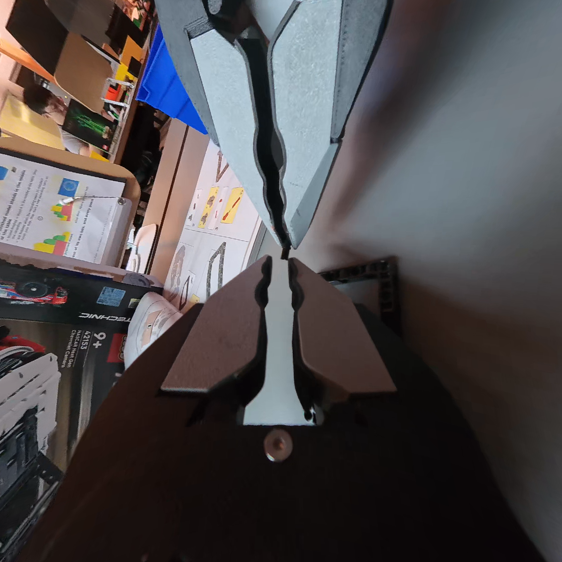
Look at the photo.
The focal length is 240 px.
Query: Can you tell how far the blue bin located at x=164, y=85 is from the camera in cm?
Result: 31.0
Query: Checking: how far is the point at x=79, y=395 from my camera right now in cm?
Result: 30.0
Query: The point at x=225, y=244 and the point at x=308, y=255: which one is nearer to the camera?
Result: point at x=308, y=255
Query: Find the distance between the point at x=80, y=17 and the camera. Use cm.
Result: 344.8
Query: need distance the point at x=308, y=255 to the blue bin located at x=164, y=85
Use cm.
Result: 32.5
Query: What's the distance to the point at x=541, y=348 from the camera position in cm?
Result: 8.4
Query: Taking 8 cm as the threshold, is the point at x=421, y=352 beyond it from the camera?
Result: yep
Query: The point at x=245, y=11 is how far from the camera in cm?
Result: 9.8
